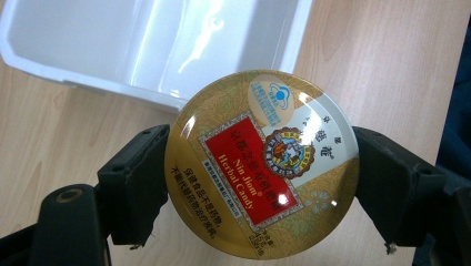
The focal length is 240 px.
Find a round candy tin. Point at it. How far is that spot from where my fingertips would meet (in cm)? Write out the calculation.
Where the fingertips would meet: pixel (256, 149), depth ≈ 11.4 cm
Round candy tin: pixel (262, 152), depth ≈ 8.2 cm
Forward = object depth − fingertip depth = 8.2 − 11.4 = -3.2 cm
Right of the fingertips ≈ 0.0 cm
Down from the fingertips ≈ -0.1 cm
Distance = √(forward² + right² + down²) = √((-3.2)² + 0.0² + (-0.1)²) = 3.2 cm
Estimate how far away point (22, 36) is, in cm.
15.4
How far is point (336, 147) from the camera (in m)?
0.082
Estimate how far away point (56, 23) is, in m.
0.175
